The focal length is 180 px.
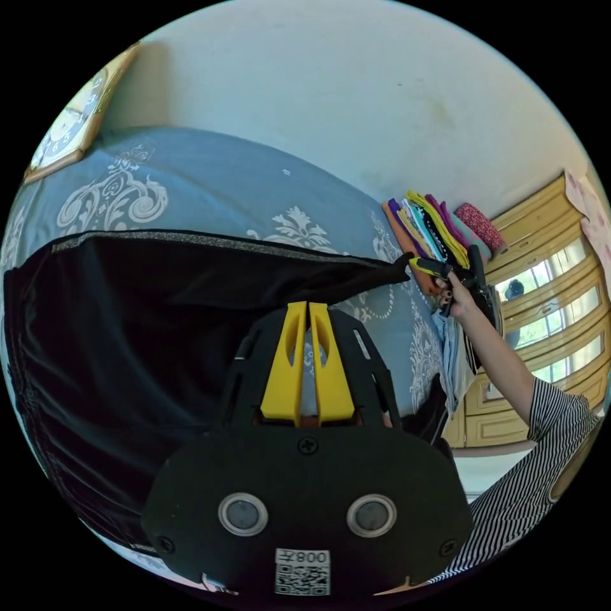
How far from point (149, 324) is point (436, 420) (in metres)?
0.636

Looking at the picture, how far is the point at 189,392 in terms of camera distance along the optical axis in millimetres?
143

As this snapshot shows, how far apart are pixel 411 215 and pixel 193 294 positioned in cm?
71.2

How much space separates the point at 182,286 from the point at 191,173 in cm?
23.3

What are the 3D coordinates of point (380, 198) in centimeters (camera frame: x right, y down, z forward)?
(30.9, -47.4, 63.2)

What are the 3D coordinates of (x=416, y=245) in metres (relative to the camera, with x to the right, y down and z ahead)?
(0.387, -0.232, 0.544)

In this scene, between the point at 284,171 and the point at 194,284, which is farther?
the point at 284,171

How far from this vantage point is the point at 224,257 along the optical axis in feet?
0.684

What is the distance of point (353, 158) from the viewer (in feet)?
1.470

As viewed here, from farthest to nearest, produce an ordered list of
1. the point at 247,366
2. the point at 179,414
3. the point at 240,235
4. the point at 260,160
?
the point at 260,160 → the point at 240,235 → the point at 179,414 → the point at 247,366

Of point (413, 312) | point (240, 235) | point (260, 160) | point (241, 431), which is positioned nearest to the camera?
point (241, 431)

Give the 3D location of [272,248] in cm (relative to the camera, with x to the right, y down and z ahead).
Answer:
(-5.3, -9.4, 25.7)

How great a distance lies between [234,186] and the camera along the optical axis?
260 mm

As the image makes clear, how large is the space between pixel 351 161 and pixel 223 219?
507mm

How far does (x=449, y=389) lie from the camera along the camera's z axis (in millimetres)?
458

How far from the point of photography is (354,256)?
0.380m

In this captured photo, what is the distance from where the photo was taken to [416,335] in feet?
1.422

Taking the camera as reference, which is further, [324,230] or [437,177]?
[437,177]

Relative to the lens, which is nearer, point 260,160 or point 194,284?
point 194,284

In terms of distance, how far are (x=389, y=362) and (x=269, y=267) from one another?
290mm

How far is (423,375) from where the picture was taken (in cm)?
40.0

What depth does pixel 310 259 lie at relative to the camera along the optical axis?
291mm

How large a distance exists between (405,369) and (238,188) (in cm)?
50.2
